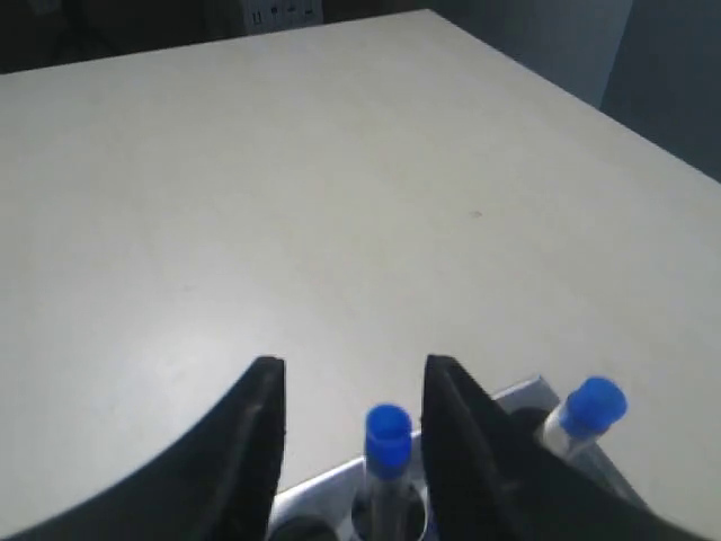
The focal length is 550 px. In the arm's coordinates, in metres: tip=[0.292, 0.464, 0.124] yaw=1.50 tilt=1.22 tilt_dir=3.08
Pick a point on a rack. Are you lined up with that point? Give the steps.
Rack: pixel (327, 479)
Going straight down, the gripper lands at: (353, 513)
Gap right in the picture ≈ -0.008 m
Gap up in the picture ≈ 0.009 m
Picture right, in the arm's axes = (cos(yaw), sin(yaw)) = (cos(1.50), sin(1.50)) = (0.071, 0.997)
Picture up, in the arm's axes = (-sin(yaw), cos(yaw)) = (-0.997, 0.071)
Move = gap right * picture right + gap up * picture up = -0.008 * (0.071, 0.997) + 0.009 * (-0.997, 0.071) = (-0.010, -0.007) m
New position = tip + move = (0.292, 0.464) + (-0.010, -0.007) = (0.282, 0.457) m
Distance to move = sqrt((-0.010)^2 + (-0.007)^2) = 0.012 m
Lined up (within 0.02 m)? 0.012 < 0.02, so yes
